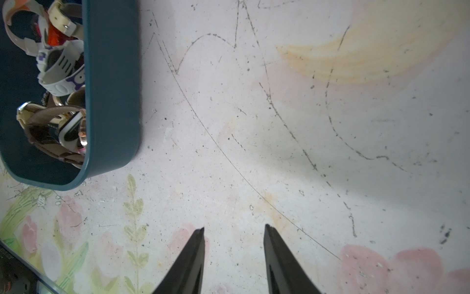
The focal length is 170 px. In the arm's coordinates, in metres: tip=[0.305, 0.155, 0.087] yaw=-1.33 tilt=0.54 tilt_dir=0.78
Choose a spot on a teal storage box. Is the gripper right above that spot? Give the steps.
Teal storage box: at (110, 16)
Where the gripper would land: (255, 197)
Offset right in the image ≈ -0.130 m
Offset up in the image ≈ 0.162 m
Image right, in the arm's axes = (cos(yaw), sin(yaw)) = (cos(-1.33), sin(-1.33)) = (0.238, -0.971)
Image up, in the arm's axes = (-sin(yaw), cos(yaw)) = (0.971, 0.238)
Move = offset right × image right + offset up × image up = -0.130 × (0.238, -0.971) + 0.162 × (0.971, 0.238) = (0.126, 0.165) m
New position = tip + move = (0.305, 0.155) + (0.126, 0.165) = (0.431, 0.320) m
Length of the move = √(0.126² + 0.165²) = 0.208 m
Lined up (within 0.02 m)? 0.208 ≥ 0.02, so no
